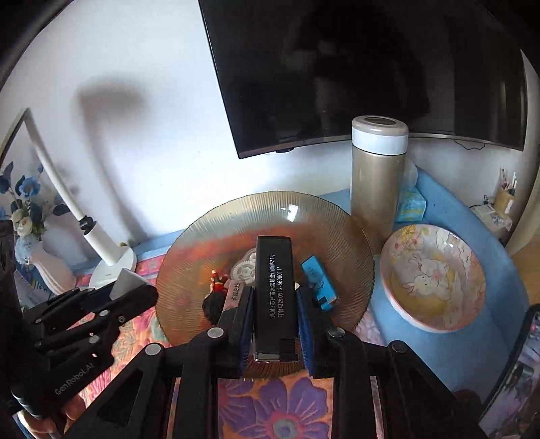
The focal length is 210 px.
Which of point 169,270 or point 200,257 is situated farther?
point 200,257

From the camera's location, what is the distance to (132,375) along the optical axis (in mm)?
50

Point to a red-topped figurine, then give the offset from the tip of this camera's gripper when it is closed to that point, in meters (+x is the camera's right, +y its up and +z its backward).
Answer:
(218,287), offset (-0.071, -0.026, -0.129)

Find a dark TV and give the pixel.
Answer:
[371,68]

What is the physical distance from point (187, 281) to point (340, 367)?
0.26 m

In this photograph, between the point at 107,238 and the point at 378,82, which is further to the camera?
the point at 107,238

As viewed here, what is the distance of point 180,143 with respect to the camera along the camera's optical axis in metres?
0.32

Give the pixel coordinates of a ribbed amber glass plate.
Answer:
[304,216]

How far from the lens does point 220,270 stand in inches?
12.56

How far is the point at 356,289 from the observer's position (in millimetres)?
205

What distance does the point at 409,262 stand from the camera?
0.876 feet

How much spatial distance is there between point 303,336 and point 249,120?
0.786 feet

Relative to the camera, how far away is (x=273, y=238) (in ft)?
0.46

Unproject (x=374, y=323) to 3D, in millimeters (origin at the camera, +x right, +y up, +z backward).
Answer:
(127, -105, -221)

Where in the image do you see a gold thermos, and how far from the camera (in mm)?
[378, 176], 211 mm

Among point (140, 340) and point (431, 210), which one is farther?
point (431, 210)

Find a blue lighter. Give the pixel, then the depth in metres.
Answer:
(319, 284), 0.245 metres

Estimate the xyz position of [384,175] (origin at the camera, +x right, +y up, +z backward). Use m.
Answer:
(0.129, 0.073, -0.206)

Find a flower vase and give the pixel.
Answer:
(37, 250)

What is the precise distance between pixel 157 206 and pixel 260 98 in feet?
1.02

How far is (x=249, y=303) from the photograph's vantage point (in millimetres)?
105

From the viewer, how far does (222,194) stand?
40.3cm

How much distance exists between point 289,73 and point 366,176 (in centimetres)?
15.4
